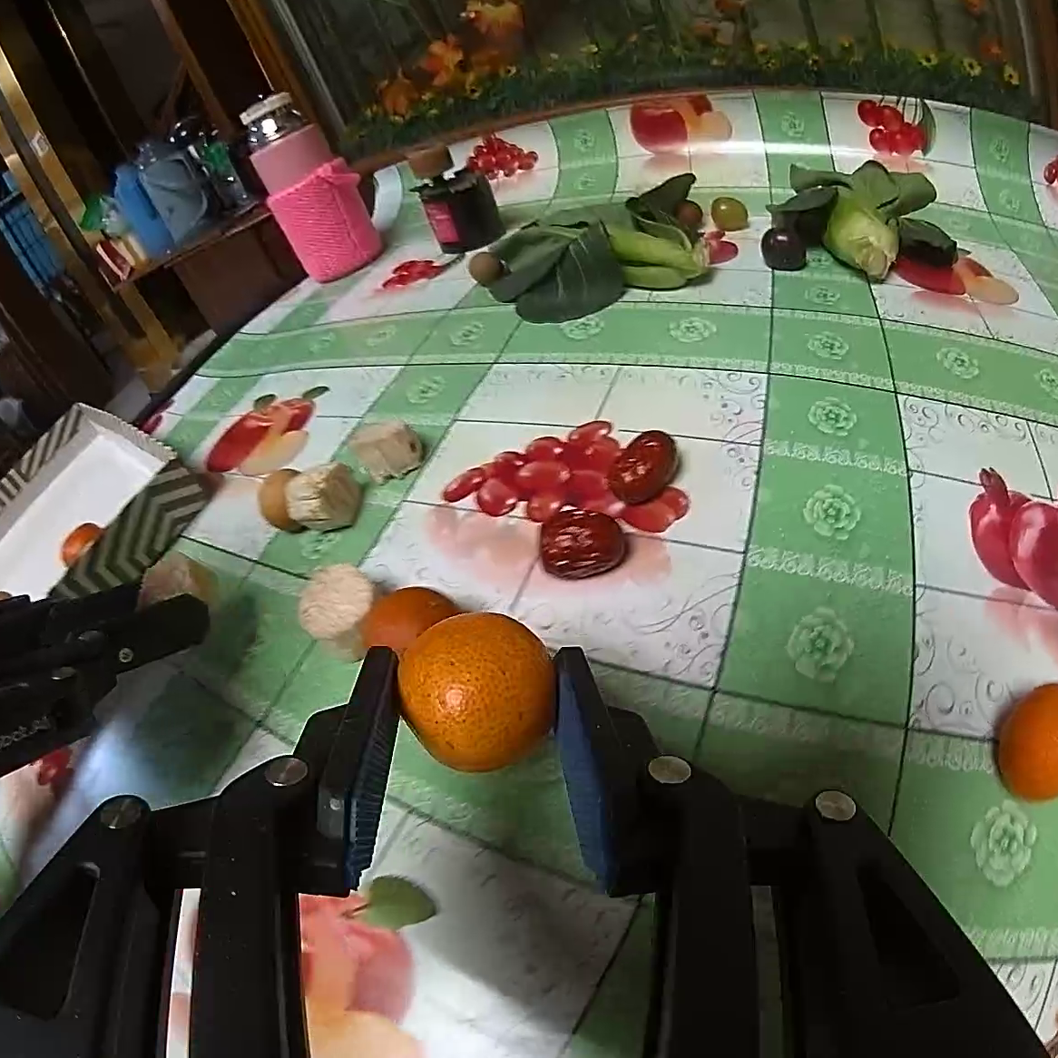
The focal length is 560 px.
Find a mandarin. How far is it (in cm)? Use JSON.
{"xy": [477, 679], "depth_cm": 10.3}
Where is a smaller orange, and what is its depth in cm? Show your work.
Pixel: (402, 613)
Opposite edges: (365, 644), (437, 592)
Span in pixels = sqrt((437 - 365)^2 + (644 - 592)^2) = 89 px
Real span ≈ 2.6 cm
Distance = focal length * real span / span in pixels = 560 * 2.6 / 89 = 16.4 cm
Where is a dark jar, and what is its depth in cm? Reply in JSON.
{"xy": [462, 211], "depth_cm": 38.6}
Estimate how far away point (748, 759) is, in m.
0.122
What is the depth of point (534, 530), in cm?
19.8
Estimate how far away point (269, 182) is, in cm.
41.2
